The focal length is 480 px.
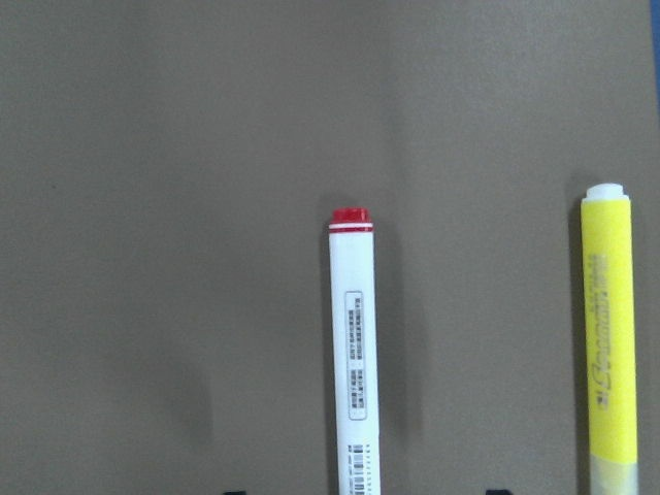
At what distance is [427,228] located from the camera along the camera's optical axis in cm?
18.3

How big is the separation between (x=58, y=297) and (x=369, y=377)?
121 mm

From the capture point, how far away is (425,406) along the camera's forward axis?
0.599 feet

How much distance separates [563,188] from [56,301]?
0.649 feet

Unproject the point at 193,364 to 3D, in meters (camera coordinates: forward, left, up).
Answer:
(0.182, 0.052, -0.044)

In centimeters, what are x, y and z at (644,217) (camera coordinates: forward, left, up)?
(18.3, -12.0, 1.2)

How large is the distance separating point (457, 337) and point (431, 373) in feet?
0.06

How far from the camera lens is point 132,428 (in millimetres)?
181

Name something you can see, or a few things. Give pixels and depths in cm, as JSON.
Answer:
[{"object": "pen", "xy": [354, 351], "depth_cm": 16.9}]

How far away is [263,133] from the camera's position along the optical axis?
0.18m

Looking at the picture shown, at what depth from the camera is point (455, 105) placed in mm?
183

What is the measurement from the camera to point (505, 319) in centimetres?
18.3

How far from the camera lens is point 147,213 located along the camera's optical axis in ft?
0.60

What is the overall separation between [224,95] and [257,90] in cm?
1.3

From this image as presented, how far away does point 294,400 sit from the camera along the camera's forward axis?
18.2 centimetres
